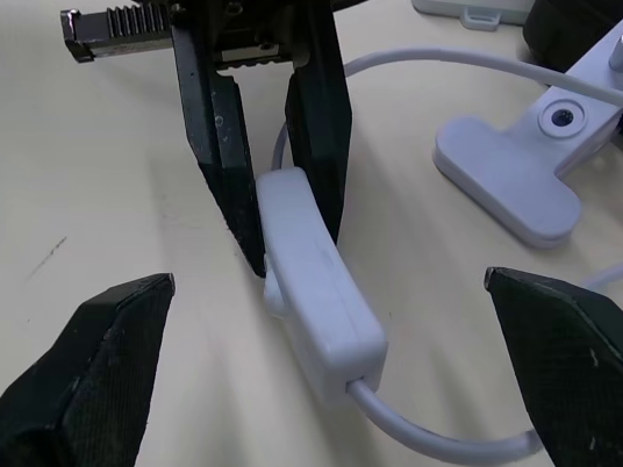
Q1. Please report how much more distance separates the camera from the spot at (615, 189) than from the spot at (567, 213).
A1. 4 centimeters

Q2. What's the z-distance of the spot at (517, 347) from the camera?
A2. 9 centimeters

Q3. Find the depth of the spot at (439, 389).
A3. 17 centimeters

Q4. How far is the spot at (517, 347) to the spot at (439, 389)?
A4. 8 centimeters

